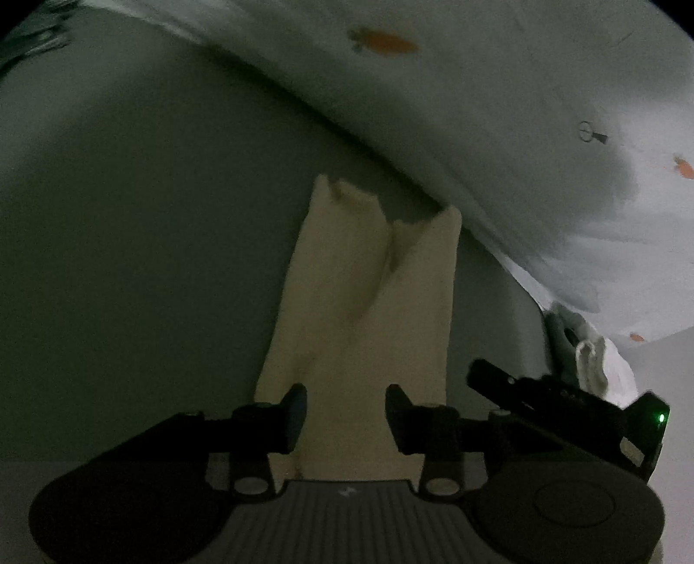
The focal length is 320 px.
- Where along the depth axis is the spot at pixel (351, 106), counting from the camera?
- 0.308 metres
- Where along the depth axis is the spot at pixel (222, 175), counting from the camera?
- 0.243 metres
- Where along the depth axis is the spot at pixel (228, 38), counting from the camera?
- 0.251 metres
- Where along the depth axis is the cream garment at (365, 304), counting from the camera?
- 0.280 metres
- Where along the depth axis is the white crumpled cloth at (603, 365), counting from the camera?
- 0.460 metres
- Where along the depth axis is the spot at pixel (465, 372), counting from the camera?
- 0.349 metres
